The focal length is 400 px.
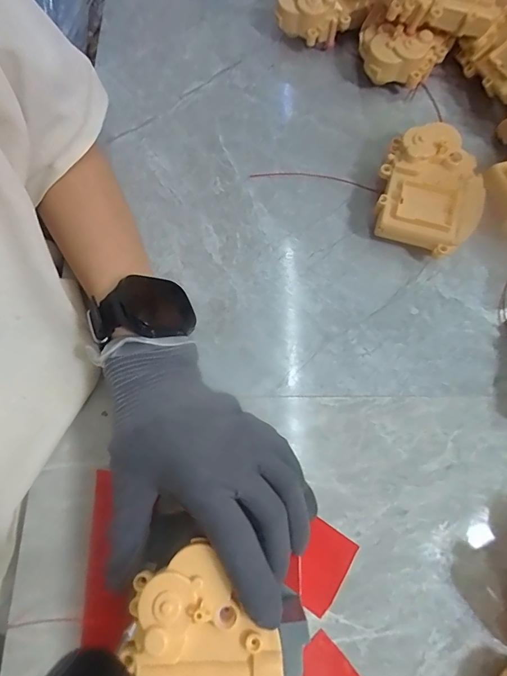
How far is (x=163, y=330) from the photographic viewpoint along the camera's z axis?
0.782ft

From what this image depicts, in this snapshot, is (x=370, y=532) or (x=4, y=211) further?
(x=370, y=532)

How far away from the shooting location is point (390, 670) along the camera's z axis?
234 millimetres

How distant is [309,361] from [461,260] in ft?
0.488

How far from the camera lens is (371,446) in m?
0.273

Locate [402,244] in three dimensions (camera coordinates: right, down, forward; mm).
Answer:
(115, -72, 310)

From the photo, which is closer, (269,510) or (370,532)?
(269,510)

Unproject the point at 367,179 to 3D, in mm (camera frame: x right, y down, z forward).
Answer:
(93, -128, 327)

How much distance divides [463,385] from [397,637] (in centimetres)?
16.4

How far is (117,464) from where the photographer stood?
0.736 feet

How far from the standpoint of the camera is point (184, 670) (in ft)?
0.611

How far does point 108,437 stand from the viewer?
27.4cm

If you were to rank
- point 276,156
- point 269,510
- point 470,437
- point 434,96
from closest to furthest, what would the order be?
point 269,510 < point 470,437 < point 276,156 < point 434,96

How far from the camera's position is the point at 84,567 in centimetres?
24.7

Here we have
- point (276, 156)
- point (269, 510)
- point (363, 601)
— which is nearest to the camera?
point (269, 510)

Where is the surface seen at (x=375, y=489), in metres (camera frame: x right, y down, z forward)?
(0.080, 0.099, 0.263)

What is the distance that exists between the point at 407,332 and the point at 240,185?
6.97 inches

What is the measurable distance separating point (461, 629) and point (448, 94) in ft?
1.430

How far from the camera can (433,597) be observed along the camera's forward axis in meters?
0.246

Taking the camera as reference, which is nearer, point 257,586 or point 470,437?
point 257,586

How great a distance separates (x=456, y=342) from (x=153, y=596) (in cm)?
25.2

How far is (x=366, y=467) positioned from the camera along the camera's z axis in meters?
0.267
